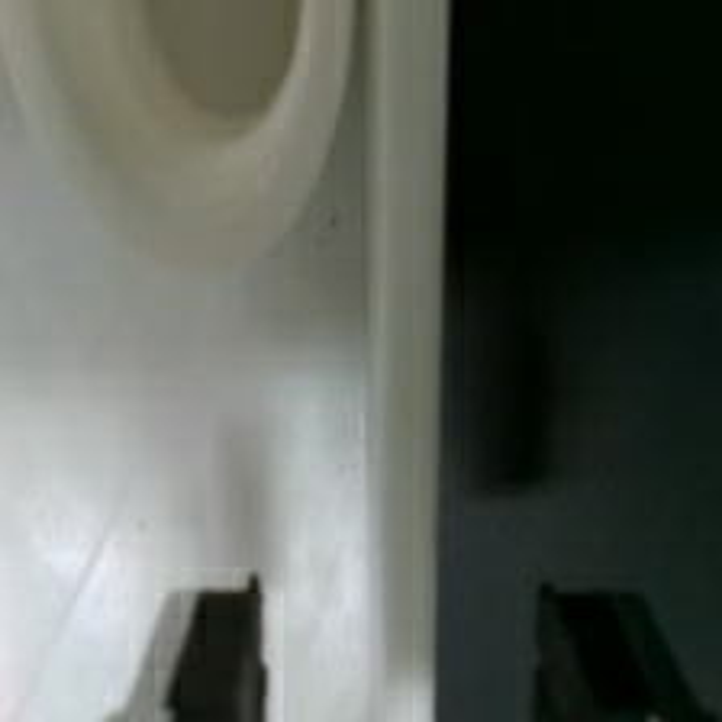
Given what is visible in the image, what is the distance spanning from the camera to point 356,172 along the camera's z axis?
81 mm

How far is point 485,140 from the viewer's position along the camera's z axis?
0.271 feet

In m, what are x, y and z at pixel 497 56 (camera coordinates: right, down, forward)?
(0.021, -0.026, 0.080)

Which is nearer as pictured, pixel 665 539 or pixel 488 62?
pixel 488 62

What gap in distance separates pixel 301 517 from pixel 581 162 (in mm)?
60

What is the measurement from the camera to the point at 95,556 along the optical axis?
93 millimetres

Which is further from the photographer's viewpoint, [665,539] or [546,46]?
[665,539]

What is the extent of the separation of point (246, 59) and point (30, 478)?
0.185ft

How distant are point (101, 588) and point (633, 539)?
0.102 metres

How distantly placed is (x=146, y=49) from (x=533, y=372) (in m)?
0.070

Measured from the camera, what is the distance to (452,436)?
0.091 meters

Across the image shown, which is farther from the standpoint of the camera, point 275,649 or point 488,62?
point 275,649

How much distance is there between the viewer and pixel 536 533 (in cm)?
9.9

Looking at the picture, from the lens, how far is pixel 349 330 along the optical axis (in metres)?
0.087

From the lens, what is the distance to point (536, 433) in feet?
0.310

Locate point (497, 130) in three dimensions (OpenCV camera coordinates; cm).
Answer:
(2.1, -2.0, 8.2)

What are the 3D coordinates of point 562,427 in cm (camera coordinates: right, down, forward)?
(3.6, 0.7, 9.5)

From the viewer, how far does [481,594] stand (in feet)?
0.333

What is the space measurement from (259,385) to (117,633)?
1.58 inches

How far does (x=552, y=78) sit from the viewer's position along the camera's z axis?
0.081 m

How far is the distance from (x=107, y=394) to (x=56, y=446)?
1.1 cm
